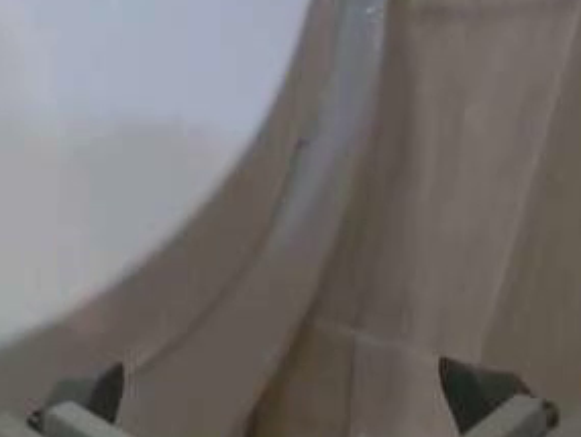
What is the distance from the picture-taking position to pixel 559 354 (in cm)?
76.6

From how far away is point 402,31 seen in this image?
82.6 cm

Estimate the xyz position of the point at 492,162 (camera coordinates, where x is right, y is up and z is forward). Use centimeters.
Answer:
(25.6, 5.5, 85.7)

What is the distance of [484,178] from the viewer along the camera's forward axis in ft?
2.834

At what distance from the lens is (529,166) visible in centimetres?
85.1

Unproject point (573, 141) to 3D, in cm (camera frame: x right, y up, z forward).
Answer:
(34.0, 7.0, 81.2)

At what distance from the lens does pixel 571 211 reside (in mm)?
792

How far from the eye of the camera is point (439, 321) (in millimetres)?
931

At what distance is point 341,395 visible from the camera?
0.988 m

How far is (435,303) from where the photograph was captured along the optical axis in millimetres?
923

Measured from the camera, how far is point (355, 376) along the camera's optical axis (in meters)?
0.991
